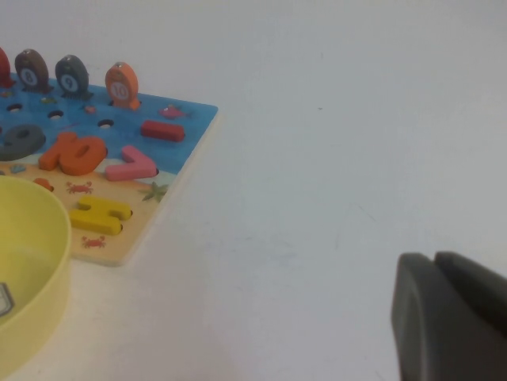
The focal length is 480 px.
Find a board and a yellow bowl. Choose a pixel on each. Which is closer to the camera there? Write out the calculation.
Board: at (87, 115), depth ≈ 39.7 cm
Yellow bowl: at (34, 217), depth ≈ 28.0 cm
Depths: 28.0 < 39.7
Closer: yellow bowl
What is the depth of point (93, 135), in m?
0.38
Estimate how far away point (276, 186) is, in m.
0.34
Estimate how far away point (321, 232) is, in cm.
30.5
